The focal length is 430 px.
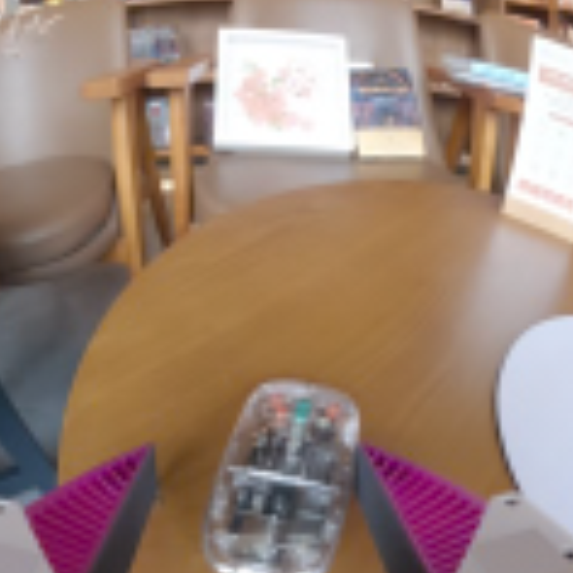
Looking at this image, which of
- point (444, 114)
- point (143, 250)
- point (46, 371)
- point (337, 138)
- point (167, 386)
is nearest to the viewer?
point (167, 386)

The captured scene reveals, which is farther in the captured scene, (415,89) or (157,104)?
(157,104)

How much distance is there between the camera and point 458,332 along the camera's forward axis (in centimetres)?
29.3

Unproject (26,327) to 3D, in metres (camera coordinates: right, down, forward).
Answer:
(-0.752, 0.120, 1.068)

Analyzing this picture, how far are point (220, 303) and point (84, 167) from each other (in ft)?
2.278

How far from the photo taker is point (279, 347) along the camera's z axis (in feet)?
0.902

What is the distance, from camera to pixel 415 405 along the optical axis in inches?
9.41

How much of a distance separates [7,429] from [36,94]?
2.622 feet

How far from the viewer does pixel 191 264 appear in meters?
0.348

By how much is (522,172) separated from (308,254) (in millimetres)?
295

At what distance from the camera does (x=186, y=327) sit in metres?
0.286

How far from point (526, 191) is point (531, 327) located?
22.8 centimetres

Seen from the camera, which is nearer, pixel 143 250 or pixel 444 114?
pixel 143 250

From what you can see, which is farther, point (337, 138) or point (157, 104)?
point (157, 104)

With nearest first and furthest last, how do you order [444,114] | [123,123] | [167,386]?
[167,386], [123,123], [444,114]

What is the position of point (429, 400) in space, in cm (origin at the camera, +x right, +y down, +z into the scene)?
(8.8, 6.9, 24.3)

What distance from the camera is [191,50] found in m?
1.820

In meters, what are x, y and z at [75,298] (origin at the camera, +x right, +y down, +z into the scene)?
(-0.643, 0.036, 1.187)

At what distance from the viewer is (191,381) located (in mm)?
248

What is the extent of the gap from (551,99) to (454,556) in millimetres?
476

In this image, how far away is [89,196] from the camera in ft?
2.307

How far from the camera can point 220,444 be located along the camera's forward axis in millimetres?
214

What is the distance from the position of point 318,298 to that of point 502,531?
0.790 ft
